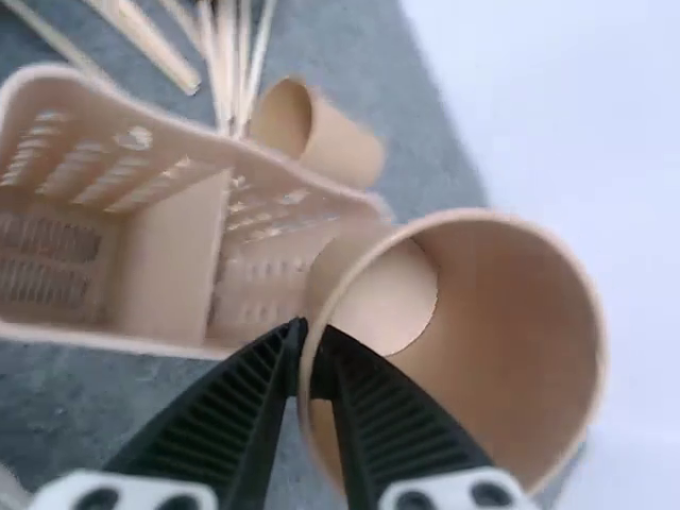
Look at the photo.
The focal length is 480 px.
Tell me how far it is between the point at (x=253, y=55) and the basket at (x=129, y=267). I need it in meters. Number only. 0.196
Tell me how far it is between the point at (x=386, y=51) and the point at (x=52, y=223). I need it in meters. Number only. 0.354
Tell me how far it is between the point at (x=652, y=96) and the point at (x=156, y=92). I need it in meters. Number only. 0.426
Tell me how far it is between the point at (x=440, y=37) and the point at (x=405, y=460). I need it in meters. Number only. 0.542
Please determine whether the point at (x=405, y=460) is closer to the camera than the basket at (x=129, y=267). Yes.
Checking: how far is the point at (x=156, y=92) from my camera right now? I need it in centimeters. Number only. 31.9
